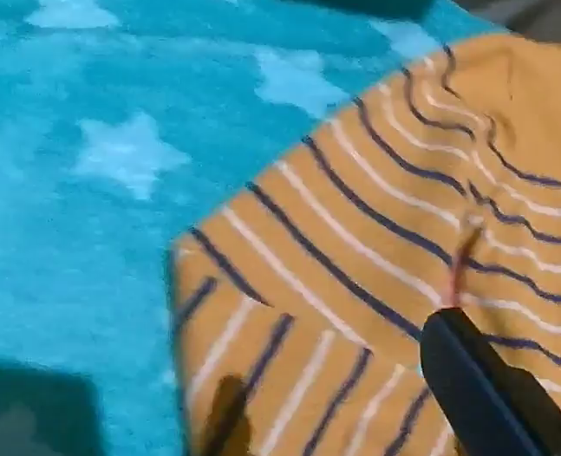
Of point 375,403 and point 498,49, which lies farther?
point 498,49

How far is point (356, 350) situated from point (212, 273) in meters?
0.080

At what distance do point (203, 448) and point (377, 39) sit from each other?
278mm

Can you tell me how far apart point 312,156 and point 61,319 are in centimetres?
15.2

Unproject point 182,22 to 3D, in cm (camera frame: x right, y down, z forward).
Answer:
(-5.9, -12.7, 31.0)

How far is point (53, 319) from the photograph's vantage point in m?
0.230

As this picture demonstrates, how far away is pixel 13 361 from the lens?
217 mm

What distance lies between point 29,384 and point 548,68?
16.19 inches

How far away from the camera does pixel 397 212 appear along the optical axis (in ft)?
0.935

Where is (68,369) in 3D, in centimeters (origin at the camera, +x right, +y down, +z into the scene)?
(-9.4, 6.7, 22.4)

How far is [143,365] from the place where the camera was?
0.770 ft

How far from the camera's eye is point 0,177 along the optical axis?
0.801 ft

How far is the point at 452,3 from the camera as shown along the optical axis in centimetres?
39.0

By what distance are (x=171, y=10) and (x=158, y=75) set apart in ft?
0.173

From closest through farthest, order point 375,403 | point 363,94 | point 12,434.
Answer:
point 12,434
point 375,403
point 363,94

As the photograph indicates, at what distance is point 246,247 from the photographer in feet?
0.850

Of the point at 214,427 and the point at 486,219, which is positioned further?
the point at 486,219

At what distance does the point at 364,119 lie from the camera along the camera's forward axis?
0.299 meters

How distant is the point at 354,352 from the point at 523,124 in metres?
0.211

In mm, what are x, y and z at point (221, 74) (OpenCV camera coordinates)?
(-34, -90, 303)

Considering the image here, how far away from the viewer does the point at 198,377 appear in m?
0.234

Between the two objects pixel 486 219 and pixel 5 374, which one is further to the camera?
pixel 486 219

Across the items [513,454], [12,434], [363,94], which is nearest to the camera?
[513,454]
